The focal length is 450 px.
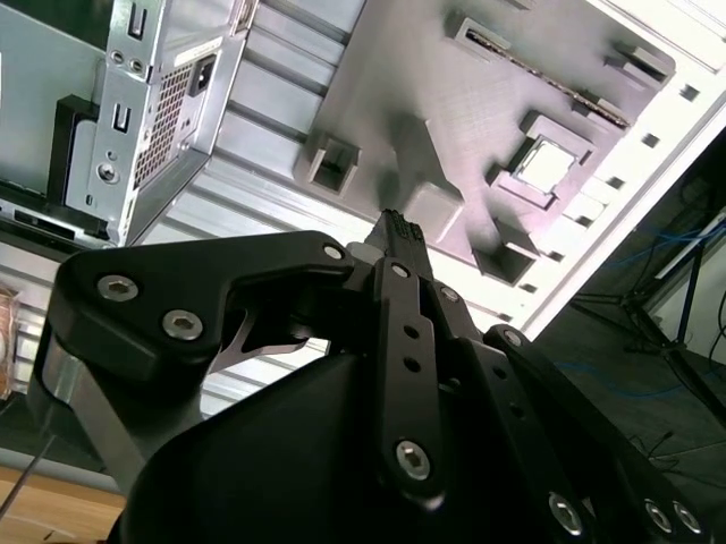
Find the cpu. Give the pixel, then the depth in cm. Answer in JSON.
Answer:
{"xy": [547, 167], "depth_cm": 34.7}

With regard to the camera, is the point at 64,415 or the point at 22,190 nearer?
the point at 64,415

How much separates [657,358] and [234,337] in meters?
1.93

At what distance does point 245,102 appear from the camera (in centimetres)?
34.1

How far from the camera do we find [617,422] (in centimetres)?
183.8

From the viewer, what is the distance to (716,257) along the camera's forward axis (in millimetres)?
1243

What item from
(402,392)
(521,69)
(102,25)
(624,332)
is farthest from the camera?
(624,332)

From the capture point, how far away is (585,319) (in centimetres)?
152.6

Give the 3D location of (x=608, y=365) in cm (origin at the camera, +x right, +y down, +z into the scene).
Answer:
(91.4, 35.6, 165.1)

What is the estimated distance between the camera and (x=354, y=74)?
0.33 metres

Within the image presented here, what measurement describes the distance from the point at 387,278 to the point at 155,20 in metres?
0.13

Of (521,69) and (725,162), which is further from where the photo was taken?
(725,162)

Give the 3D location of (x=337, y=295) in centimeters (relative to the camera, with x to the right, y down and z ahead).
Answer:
(-0.6, 0.7, 11.5)

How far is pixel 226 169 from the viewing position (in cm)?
37.0

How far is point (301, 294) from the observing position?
4.40 inches

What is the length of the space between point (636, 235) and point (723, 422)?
1.837 ft

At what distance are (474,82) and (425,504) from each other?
12.71 inches

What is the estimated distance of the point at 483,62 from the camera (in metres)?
0.32

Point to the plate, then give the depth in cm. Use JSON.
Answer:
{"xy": [454, 102], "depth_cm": 33.4}
